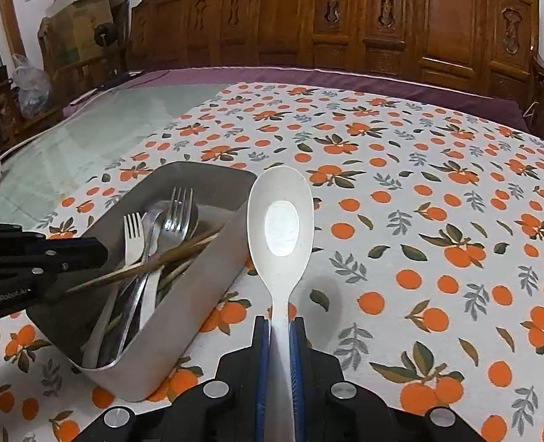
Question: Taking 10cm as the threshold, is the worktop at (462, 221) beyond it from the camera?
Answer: Yes.

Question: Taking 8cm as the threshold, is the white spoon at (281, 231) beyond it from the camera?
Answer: Yes.

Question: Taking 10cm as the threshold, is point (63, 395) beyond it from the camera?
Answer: Yes.

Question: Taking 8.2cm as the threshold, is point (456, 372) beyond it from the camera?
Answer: Yes.

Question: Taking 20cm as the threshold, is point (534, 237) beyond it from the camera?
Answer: Yes.

